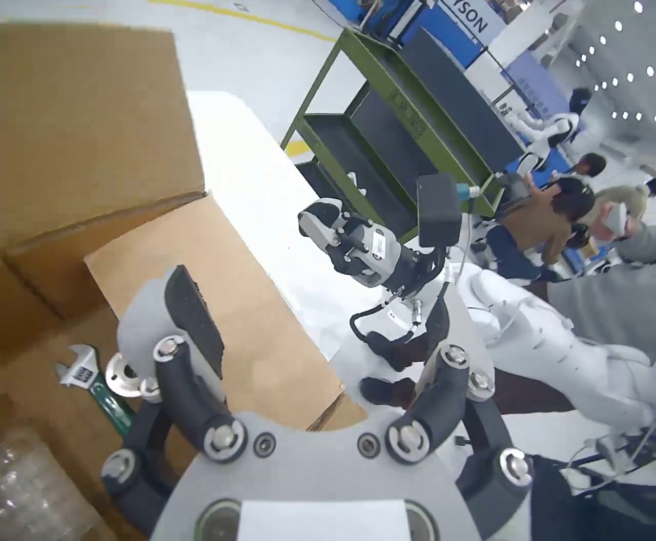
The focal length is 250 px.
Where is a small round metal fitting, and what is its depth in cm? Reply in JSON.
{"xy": [119, 375], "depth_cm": 25.6}
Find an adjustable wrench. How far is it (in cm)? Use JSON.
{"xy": [87, 379], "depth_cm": 24.2}
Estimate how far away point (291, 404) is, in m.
0.202
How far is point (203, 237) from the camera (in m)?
0.225
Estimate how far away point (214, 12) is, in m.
1.843
